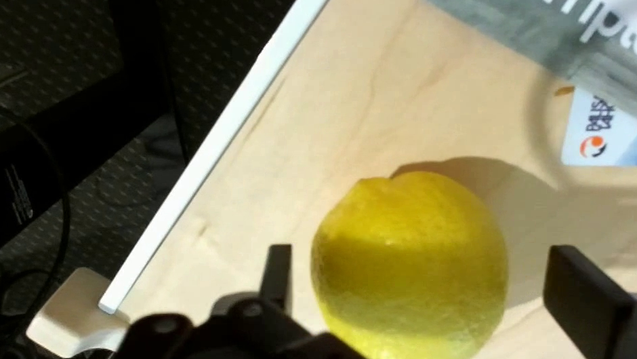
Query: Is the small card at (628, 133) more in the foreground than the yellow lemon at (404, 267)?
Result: No
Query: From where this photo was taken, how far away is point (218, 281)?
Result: 0.227 meters
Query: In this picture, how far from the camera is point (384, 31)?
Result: 0.172 meters
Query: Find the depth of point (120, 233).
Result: 1.108 meters
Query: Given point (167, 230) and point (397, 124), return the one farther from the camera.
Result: Point (167, 230)
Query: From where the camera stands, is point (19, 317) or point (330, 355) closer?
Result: Point (330, 355)
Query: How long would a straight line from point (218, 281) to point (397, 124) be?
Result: 0.109 meters
